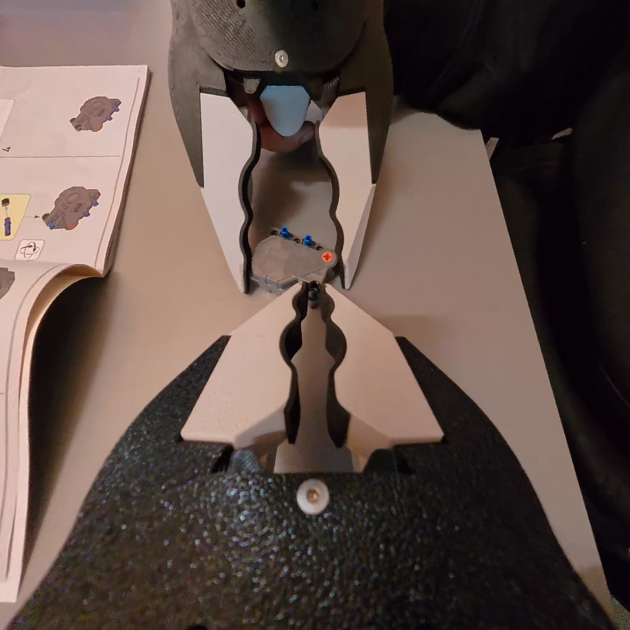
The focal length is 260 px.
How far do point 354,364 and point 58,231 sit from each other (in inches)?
9.12

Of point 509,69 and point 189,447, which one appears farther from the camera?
point 509,69

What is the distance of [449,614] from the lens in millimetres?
38

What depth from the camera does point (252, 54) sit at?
0.375 ft

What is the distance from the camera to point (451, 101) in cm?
20.9

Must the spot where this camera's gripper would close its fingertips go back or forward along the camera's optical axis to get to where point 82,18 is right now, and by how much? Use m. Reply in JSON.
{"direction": "forward", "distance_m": 0.097}

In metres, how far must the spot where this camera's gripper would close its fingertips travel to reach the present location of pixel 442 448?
0.106

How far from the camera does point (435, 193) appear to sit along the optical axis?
0.205m

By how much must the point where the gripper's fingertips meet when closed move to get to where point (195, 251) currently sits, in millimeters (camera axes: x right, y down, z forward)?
(-85, -31, 36)

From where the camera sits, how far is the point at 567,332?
0.179 metres

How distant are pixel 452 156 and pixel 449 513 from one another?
25.0 cm

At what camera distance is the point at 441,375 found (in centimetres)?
8.1

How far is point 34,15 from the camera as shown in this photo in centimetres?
25.0

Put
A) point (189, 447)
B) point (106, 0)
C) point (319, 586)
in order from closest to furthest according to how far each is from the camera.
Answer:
point (319, 586), point (189, 447), point (106, 0)

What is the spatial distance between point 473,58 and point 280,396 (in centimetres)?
25.9

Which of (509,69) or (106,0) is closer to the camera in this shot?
(509,69)

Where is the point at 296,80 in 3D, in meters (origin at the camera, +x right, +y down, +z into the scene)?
(-0.009, -0.112, 0.127)

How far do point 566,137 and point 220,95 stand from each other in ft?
0.875

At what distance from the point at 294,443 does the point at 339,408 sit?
9.8 cm

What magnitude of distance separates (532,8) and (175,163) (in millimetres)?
257

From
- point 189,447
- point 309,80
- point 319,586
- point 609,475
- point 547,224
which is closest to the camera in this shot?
point 319,586

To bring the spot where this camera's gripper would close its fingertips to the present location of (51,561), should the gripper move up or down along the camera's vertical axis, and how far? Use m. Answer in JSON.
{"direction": "down", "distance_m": 0.143}

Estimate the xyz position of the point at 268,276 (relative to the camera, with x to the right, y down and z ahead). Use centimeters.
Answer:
(-2.8, -2.3, 16.0)

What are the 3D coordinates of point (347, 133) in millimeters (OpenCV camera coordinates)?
(16, -91, 132)

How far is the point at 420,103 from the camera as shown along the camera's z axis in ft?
0.721

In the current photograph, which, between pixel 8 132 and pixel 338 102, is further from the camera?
pixel 8 132

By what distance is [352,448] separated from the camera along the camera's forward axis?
74 millimetres
